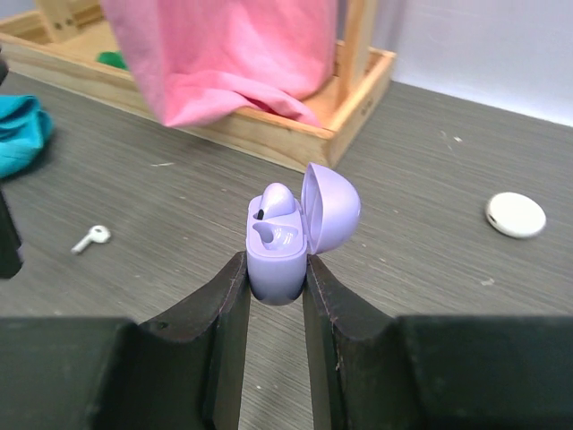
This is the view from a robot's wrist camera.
deeper of point [139, 49] and point [512, 78]: Point [512, 78]
point [262, 213] depth estimate: 129 millimetres
depth order point [392, 164] vs point [466, 23] - farther: Point [466, 23]
point [554, 23] observed depth: 424 millimetres
